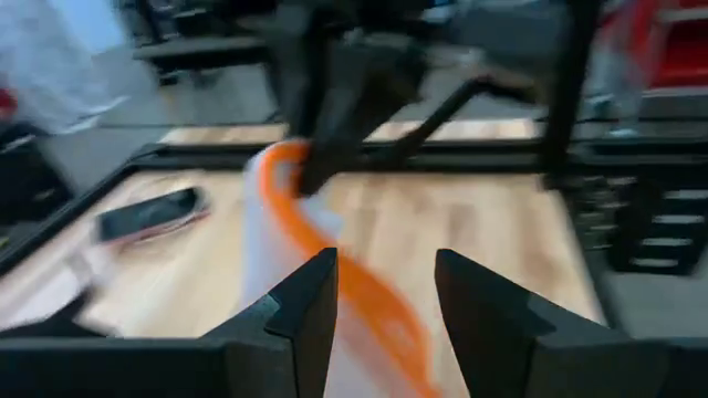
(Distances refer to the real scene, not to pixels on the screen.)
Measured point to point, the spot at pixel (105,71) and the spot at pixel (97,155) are 116 cm apart.
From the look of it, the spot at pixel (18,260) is 50 cm from the camera.
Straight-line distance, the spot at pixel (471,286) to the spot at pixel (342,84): 11 cm.
